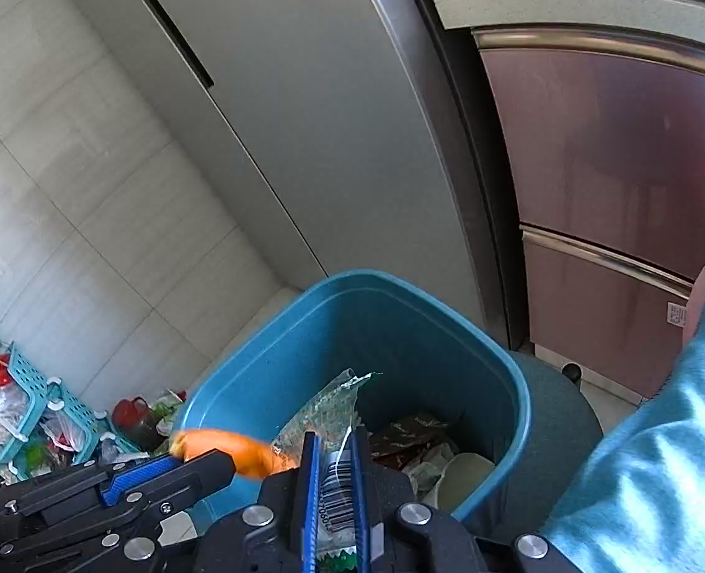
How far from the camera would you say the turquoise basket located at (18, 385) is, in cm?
71.2
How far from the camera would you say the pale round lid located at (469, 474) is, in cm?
24.4
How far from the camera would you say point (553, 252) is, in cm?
56.8
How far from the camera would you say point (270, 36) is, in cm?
48.7
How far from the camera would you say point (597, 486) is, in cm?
8.4
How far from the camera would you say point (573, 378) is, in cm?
37.1
